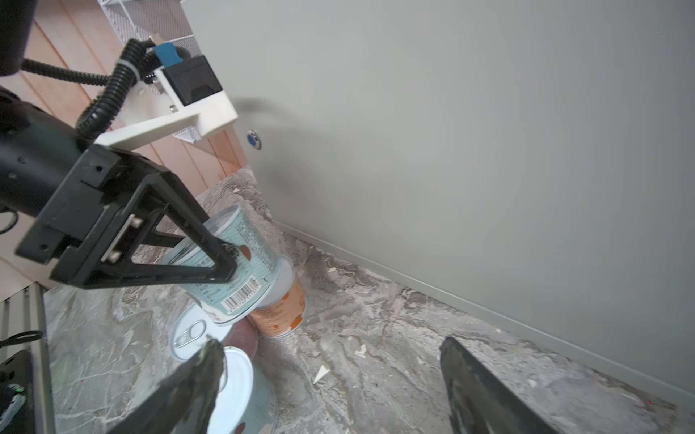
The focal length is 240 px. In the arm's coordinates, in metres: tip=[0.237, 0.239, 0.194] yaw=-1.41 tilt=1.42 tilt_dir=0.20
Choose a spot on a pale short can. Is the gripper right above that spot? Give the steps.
Pale short can: at (258, 242)
Going straight down, the gripper lands: below the picture
Gap right in the picture: about -0.065 m
Gap up in the picture: about 0.104 m
Picture right, in the arm's axes = (cos(yaw), sin(yaw)) = (cos(-1.41), sin(-1.41)) = (0.160, -0.987)
Picture up, in the arm's axes = (-sin(yaw), cos(yaw)) = (0.987, 0.160)
Move = gap right * picture right + gap up * picture up = -0.065 * (0.160, -0.987) + 0.104 * (0.987, 0.160) = (0.092, 0.081) m
Goal = tip + move = (0.237, 0.239) + (0.092, 0.081) = (0.329, 0.320) m
Length of the move = sqrt(0.092^2 + 0.081^2) = 0.123 m
Lined up (within 0.02 m)? 0.123 >= 0.02, so no
